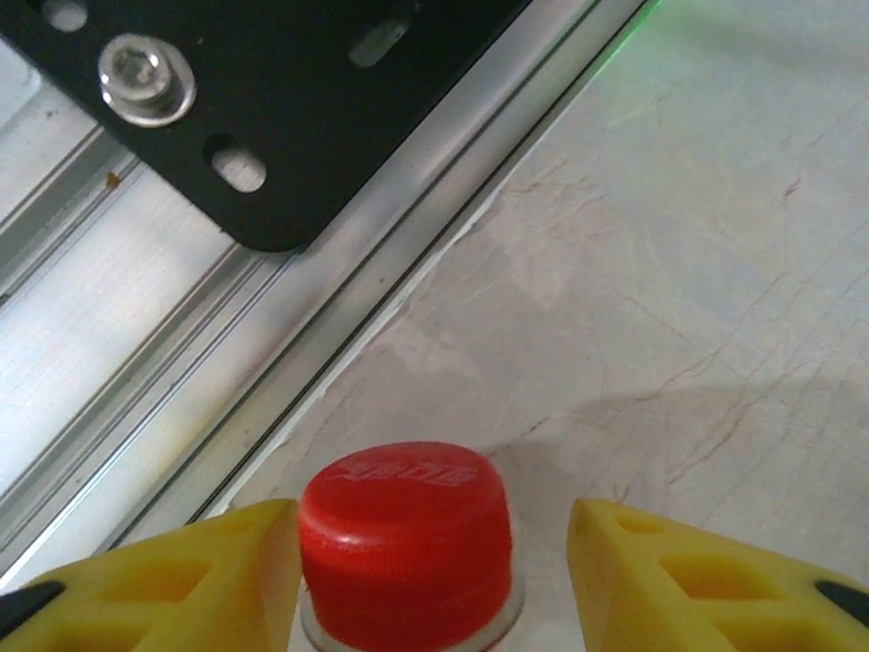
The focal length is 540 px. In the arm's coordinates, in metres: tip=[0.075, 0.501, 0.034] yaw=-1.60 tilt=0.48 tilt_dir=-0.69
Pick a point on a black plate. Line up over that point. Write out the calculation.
Black plate: pixel (298, 97)
Going straight down, the gripper lands at: (436, 529)
Offset right in the picture ≈ -0.020 m
Offset up in the picture ≈ 0.075 m
Picture right, in the arm's axes = (cos(yaw), sin(yaw)) = (cos(-1.60), sin(-1.60)) = (-0.029, -1.000)
Picture up, in the arm's axes = (-sin(yaw), cos(yaw)) = (1.000, -0.029)
Move = offset right * picture right + offset up * picture up = -0.020 * (-0.029, -1.000) + 0.075 * (1.000, -0.029) = (0.076, 0.018) m
New position = tip + move = (0.075, 0.501) + (0.076, 0.018) = (0.151, 0.519) m
Distance to move = sqrt(0.076^2 + 0.018^2) = 0.078 m
Lined up before the move (within 0.02 m)? 0.078 >= 0.02, so no
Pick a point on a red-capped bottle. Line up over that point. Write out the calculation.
Red-capped bottle: pixel (403, 544)
Going straight down, the gripper lands at: (436, 529)
Offset right in the picture ≈ -0.011 m
Offset up in the picture ≈ 0.012 m, after correcting for the viewing angle (in raw pixels, the point is below the landing spot)
Picture right, in the arm's axes = (cos(yaw), sin(yaw)) = (cos(-1.60), sin(-1.60)) = (-0.029, -1.000)
Picture up, in the arm's axes = (-sin(yaw), cos(yaw)) = (1.000, -0.029)
Move = offset right * picture right + offset up * picture up = -0.011 * (-0.029, -1.000) + 0.012 * (1.000, -0.029) = (0.012, 0.011) m
New position = tip + move = (0.075, 0.501) + (0.012, 0.011) = (0.087, 0.512) m
Distance to move = sqrt(0.012^2 + 0.011^2) = 0.016 m
Lined up before the move (within 0.02 m)? 0.016 < 0.02, so yes
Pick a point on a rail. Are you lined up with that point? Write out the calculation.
Rail: pixel (164, 353)
Going straight down, the gripper lands at: (436, 529)
Offset right in the picture ≈ -0.045 m
Offset up in the picture ≈ 0.031 m
Picture right, in the arm's axes = (cos(yaw), sin(yaw)) = (cos(-1.60), sin(-1.60)) = (-0.029, -1.000)
Picture up, in the arm's axes = (-sin(yaw), cos(yaw)) = (1.000, -0.029)
Move = offset right * picture right + offset up * picture up = -0.045 * (-0.029, -1.000) + 0.031 * (1.000, -0.029) = (0.032, 0.044) m
New position = tip + move = (0.075, 0.501) + (0.032, 0.044) = (0.107, 0.545) m
Distance to move = sqrt(0.032^2 + 0.044^2) = 0.054 m
Lined up (within 0.02 m)? 0.054 >= 0.02, so no
